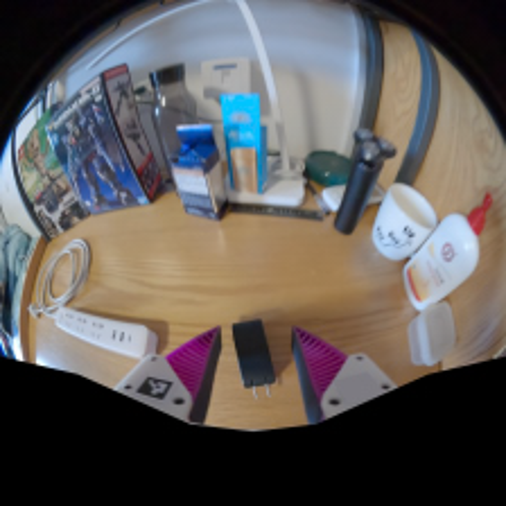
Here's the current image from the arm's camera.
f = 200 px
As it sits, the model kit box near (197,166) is 14.6 cm tall.
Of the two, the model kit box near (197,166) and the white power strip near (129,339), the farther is the model kit box.
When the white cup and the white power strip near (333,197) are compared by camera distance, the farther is the white power strip.
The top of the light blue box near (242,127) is 18.1 cm above the table.
